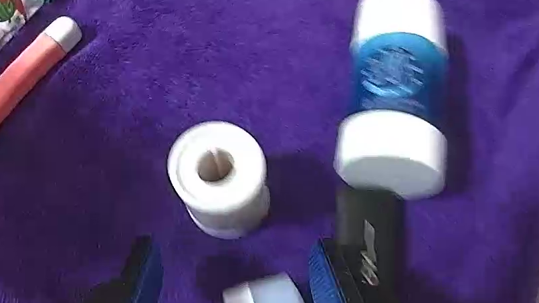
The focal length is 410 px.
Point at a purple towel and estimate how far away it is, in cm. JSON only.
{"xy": [211, 7], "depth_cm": 19.2}
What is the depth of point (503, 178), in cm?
13.2
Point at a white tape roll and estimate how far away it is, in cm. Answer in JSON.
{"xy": [214, 163], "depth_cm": 13.0}
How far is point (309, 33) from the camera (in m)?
0.18
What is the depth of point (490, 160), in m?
0.14
